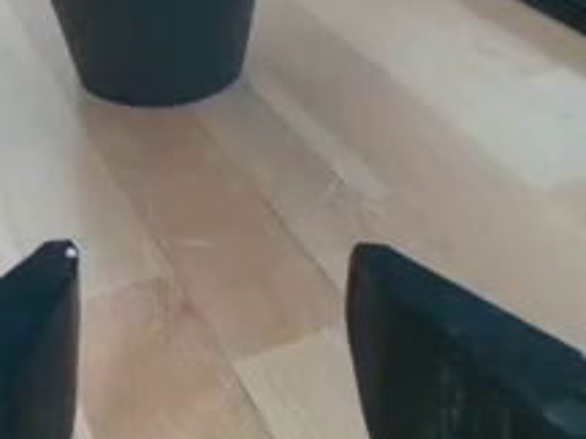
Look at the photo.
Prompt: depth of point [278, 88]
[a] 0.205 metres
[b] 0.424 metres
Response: b

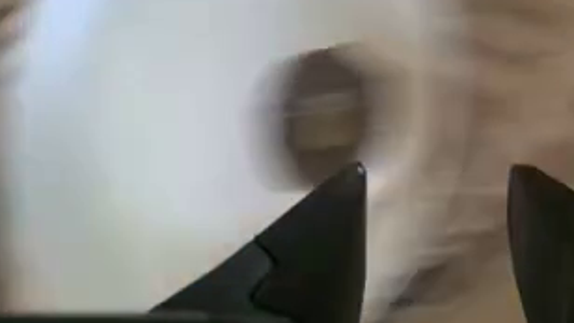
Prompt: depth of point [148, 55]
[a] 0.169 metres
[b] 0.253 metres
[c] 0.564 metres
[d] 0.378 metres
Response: b

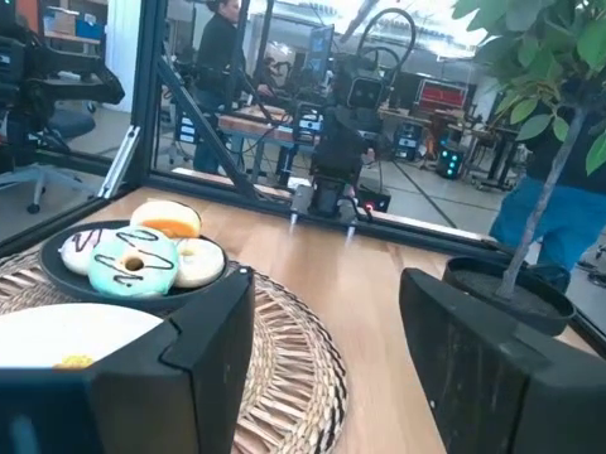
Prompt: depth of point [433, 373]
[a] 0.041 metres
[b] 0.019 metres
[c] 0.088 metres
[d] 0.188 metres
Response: c

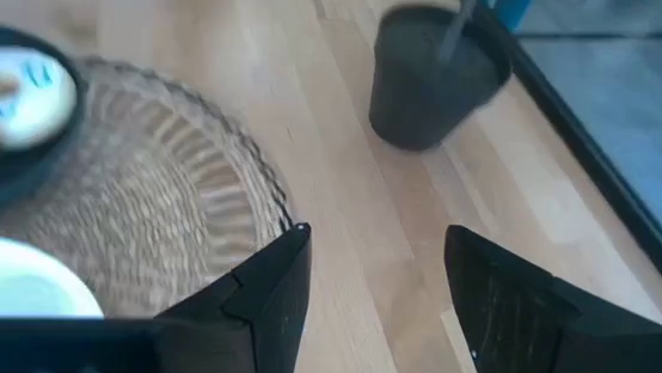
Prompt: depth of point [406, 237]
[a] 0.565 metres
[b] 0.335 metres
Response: b

